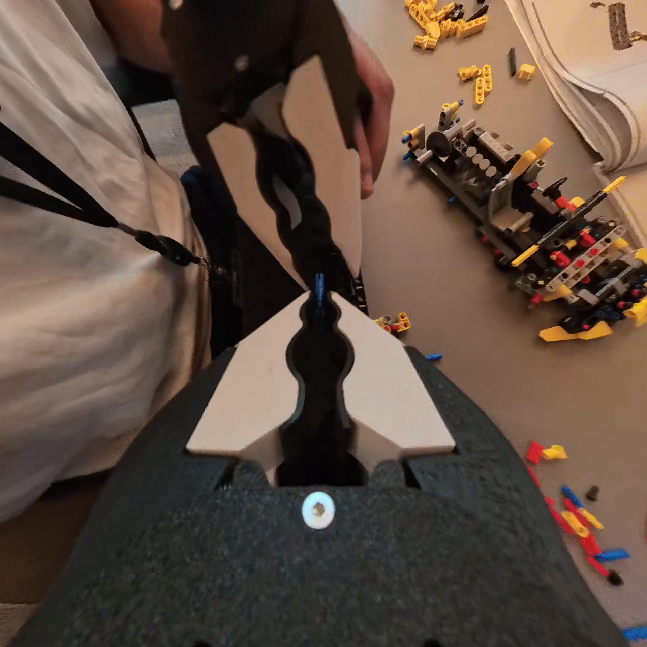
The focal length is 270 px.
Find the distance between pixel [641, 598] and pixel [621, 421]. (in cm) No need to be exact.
About 13 centimeters
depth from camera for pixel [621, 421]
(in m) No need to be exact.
About 0.22 meters
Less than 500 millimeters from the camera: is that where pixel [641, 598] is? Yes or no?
Yes
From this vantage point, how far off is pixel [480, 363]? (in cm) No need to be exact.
About 24 centimeters
